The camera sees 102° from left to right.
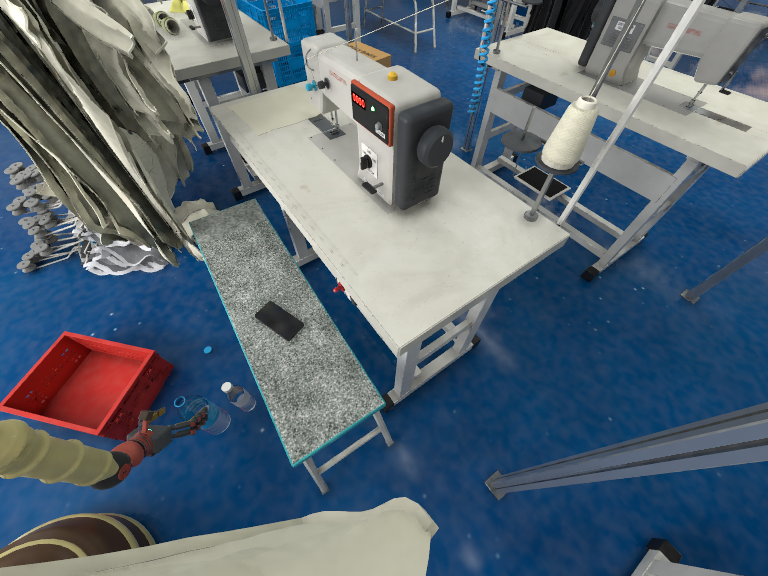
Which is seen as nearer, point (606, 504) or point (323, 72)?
point (323, 72)

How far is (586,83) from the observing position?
52.06 inches

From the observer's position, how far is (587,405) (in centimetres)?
129.7

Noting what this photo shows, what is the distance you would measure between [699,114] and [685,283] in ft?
2.957

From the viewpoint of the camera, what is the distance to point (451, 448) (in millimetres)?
1201

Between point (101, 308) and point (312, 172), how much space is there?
140.5 centimetres

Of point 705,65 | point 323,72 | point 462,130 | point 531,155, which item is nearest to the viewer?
point 323,72

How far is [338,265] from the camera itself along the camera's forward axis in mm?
742

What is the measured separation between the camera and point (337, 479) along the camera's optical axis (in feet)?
3.741

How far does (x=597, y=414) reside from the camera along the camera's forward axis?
50.27 inches

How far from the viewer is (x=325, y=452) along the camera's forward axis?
46.87 inches

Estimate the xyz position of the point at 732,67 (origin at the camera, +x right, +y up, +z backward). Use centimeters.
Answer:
(117.2, 74.2, -105.0)

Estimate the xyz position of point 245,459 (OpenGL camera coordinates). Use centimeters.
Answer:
(-52.1, -64.6, -117.5)

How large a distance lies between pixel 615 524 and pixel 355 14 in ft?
13.302

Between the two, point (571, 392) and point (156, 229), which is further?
point (571, 392)

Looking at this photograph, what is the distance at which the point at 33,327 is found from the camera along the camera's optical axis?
4.884 ft

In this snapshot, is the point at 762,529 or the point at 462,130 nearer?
the point at 762,529

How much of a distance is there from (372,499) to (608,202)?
7.231ft

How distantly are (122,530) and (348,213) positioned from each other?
1.185 metres

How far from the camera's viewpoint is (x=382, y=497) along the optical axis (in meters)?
1.110

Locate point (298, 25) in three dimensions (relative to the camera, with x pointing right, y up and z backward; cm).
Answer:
(-74.8, 229.8, -273.3)

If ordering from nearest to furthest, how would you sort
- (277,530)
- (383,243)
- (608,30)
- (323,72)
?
(277,530)
(383,243)
(323,72)
(608,30)

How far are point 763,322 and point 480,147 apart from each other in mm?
1681
